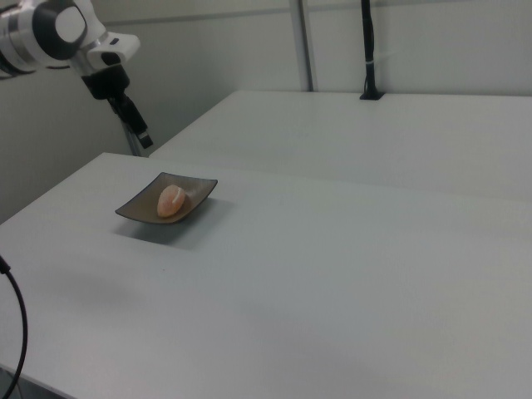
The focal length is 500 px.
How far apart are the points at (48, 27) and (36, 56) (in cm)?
4.9
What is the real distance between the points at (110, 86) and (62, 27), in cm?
15.8
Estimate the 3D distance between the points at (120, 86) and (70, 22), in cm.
16.0
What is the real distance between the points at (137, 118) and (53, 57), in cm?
19.2
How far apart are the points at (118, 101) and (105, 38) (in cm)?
11.3
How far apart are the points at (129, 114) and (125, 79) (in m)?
0.070
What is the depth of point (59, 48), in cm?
77.2
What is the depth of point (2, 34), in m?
0.764
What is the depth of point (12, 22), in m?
0.758
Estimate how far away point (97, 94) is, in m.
0.924
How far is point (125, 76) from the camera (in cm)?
93.7
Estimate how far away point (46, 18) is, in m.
0.753
